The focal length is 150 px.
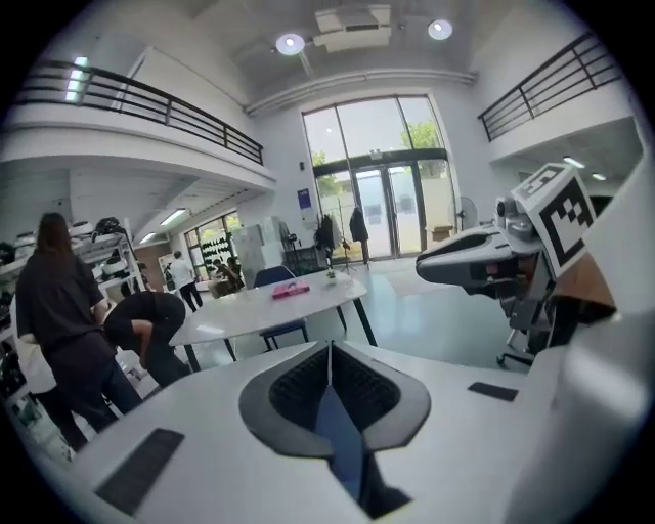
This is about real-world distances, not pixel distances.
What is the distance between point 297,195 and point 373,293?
120.70 inches

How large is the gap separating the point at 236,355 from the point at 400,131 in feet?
18.631

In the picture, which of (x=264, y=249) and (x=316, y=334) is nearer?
(x=316, y=334)

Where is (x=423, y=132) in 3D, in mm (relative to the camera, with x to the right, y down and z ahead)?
(2560, -3542, 2979)

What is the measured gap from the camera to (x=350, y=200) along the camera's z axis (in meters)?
3.876

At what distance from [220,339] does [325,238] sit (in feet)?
10.763

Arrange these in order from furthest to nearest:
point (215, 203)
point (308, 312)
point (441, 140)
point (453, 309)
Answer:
1. point (215, 203)
2. point (441, 140)
3. point (453, 309)
4. point (308, 312)

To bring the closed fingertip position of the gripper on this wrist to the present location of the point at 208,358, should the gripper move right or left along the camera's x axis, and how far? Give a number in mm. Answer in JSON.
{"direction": "left", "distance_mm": 1435}

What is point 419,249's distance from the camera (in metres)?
3.878

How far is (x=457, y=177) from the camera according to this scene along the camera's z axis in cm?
278.3

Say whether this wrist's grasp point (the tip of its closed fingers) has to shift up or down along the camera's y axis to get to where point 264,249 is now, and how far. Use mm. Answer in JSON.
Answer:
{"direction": "up", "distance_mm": 468}

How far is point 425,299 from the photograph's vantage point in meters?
1.921

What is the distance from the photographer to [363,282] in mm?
2917

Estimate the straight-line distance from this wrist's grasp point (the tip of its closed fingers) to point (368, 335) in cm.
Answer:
100.7

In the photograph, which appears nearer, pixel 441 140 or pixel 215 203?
pixel 441 140

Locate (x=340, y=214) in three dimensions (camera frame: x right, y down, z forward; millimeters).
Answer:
(340, -1316, 3903)

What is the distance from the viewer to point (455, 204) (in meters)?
3.111

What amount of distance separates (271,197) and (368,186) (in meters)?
2.623

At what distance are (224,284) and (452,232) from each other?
5853 millimetres

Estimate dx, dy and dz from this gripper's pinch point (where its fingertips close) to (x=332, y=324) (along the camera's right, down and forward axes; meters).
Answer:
(0.053, 0.691, 1.731)

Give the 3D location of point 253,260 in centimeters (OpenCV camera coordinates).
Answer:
(-204.9, -12.4, 405.5)

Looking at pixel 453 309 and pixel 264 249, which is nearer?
pixel 453 309

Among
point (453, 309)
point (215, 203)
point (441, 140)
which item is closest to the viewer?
point (453, 309)

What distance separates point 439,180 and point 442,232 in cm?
152.6

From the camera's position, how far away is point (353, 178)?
370.4cm

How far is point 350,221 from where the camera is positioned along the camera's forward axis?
3.689 meters

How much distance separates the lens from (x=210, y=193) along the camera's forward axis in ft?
10.440
